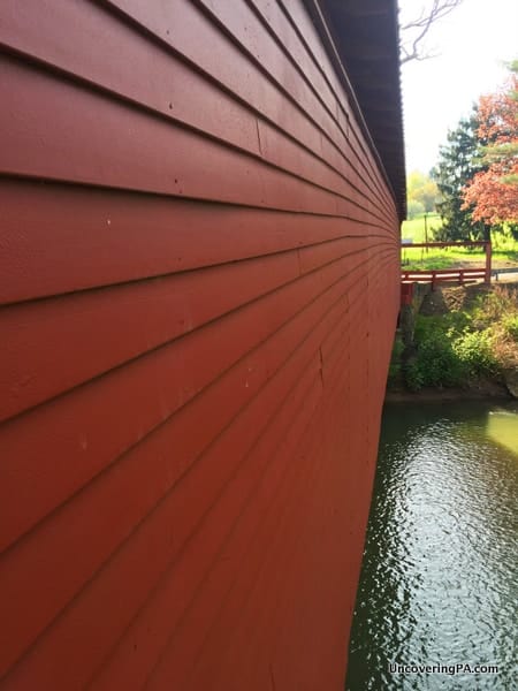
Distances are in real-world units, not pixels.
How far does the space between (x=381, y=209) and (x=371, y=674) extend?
24.2ft

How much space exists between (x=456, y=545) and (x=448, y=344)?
11132 mm

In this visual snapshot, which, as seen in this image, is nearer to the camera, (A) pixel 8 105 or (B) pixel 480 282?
(A) pixel 8 105

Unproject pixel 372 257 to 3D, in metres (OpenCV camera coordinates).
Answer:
(1.56, -1.21, 7.69)

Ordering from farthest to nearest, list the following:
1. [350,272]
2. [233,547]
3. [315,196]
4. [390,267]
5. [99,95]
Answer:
[390,267]
[350,272]
[315,196]
[233,547]
[99,95]

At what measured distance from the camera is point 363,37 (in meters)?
4.04

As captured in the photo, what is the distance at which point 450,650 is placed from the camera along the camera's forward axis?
862cm

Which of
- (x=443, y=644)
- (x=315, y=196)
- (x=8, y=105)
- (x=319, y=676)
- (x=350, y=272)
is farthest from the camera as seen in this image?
(x=443, y=644)

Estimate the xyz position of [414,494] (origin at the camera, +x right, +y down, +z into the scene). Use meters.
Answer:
(3.74, 3.57, 13.45)

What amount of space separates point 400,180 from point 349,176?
7452mm

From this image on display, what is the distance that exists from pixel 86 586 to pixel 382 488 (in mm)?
13756

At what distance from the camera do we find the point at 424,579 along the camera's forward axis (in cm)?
1025

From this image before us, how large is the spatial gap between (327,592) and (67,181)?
2.66 metres

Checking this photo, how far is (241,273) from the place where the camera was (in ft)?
5.64

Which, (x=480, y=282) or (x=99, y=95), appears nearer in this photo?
(x=99, y=95)

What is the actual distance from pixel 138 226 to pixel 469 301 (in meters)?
23.6

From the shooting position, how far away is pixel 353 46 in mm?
4242

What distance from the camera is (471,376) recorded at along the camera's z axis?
20828 millimetres

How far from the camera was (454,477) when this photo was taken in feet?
46.4

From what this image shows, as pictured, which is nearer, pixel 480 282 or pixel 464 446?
pixel 464 446

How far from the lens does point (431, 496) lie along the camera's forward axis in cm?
1323

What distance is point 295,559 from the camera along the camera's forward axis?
224 centimetres

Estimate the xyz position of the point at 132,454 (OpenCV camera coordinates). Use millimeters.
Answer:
(-231, 200, 1029)
